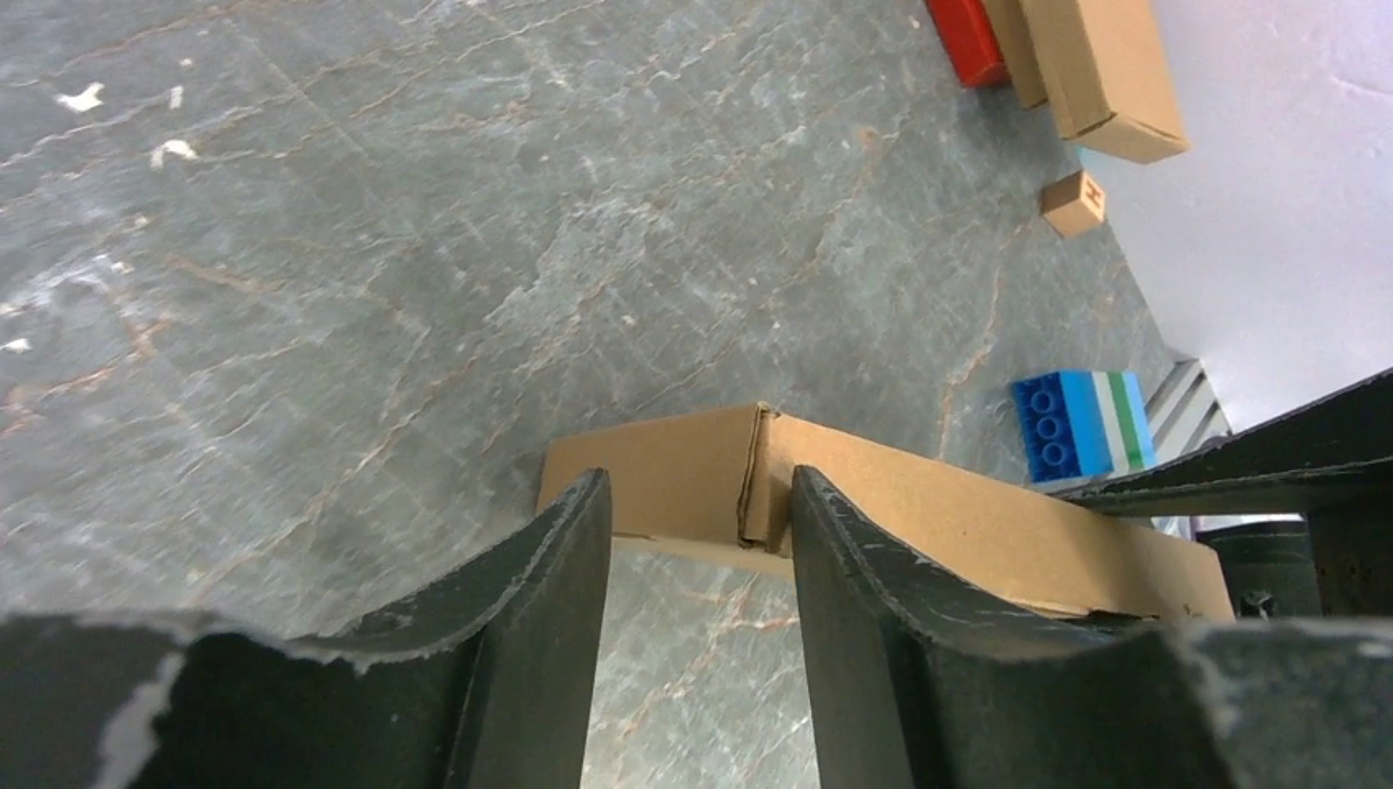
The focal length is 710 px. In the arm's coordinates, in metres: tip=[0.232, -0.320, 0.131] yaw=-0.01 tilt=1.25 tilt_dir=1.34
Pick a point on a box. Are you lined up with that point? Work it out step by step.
Box: pixel (1071, 562)
Spot straight below the gripper: (506, 539)
Error right in the picture ≈ 0.117 m
Error up in the picture ≈ -0.013 m
Picture right, in the arm's axes = (cos(yaw), sin(yaw)) = (cos(-0.01), sin(-0.01)) = (1.000, -0.010)
Picture up, in the arm's axes = (-sin(yaw), cos(yaw)) = (0.010, 1.000)
Move = error right * picture right + error up * picture up = 0.117 * (1.000, -0.010) + (-0.013) * (0.010, 1.000) = (0.117, -0.014) m
New position = tip + move = (0.232, -0.320) + (0.117, -0.014) = (0.349, -0.334) m
Distance to move = sqrt(0.117^2 + (-0.014)^2) = 0.118 m
Lined up (within 0.02 m)? 0.118 >= 0.02, so no
